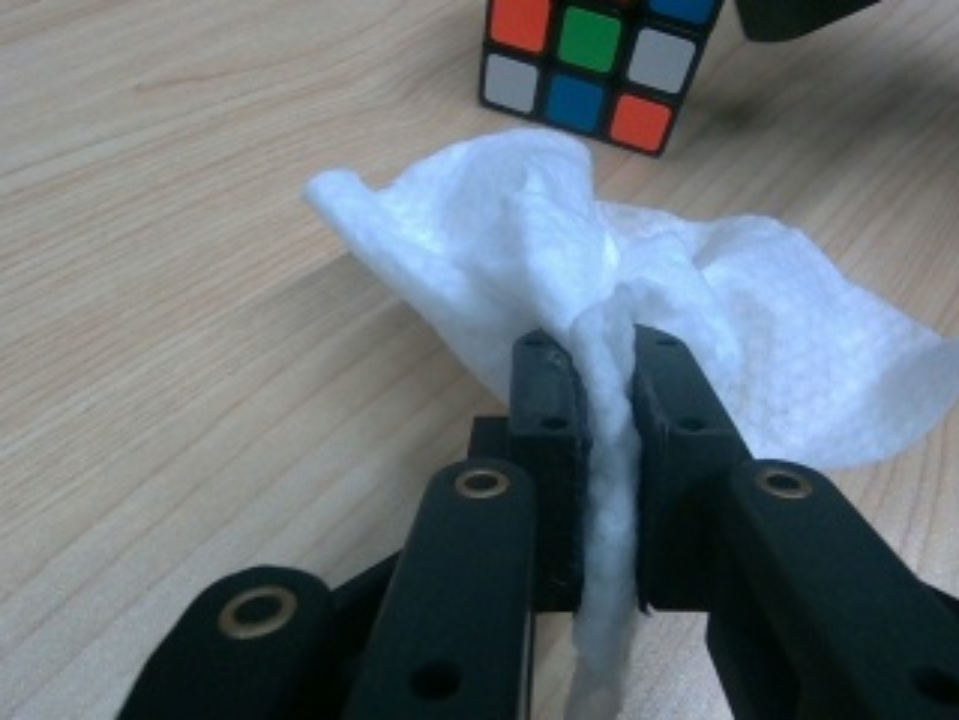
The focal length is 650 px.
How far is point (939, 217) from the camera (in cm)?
19.0
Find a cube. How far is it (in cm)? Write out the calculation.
Position in the image: (588, 61)
Edges: (480, 78), (690, 78)
Span in pixels = 690 − 480 = 210 px
Real span ≈ 5.8 cm
Distance from the camera = focal length × real span ÷ span in pixels = 650 × 5.8 ÷ 210 = 18.0 cm
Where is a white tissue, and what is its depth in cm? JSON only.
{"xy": [492, 238], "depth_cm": 9.8}
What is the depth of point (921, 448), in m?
0.14
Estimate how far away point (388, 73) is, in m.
0.19
